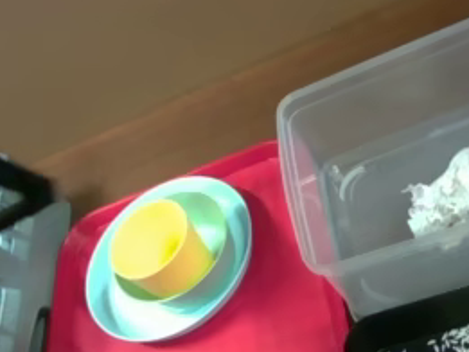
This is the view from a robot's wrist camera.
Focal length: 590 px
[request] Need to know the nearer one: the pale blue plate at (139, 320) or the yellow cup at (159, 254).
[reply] the yellow cup
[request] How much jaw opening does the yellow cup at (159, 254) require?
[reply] about 2.8 in
